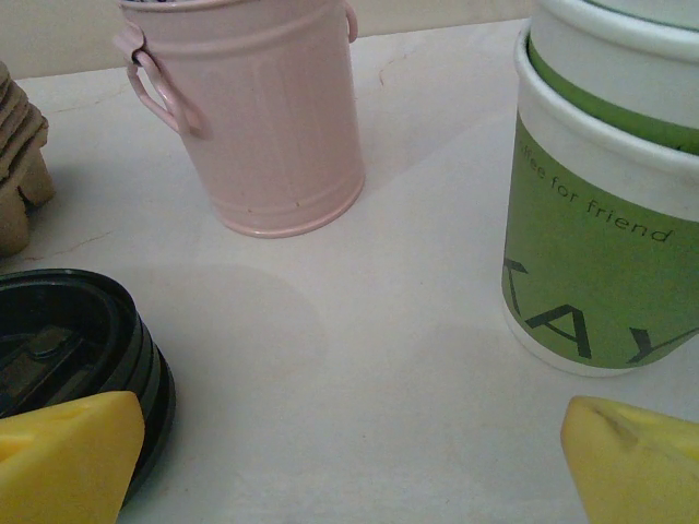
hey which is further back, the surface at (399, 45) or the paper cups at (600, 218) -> the surface at (399, 45)
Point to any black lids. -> (66, 349)
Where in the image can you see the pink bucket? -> (262, 120)
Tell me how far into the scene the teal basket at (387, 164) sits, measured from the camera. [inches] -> No teal basket in view, so I can't say.
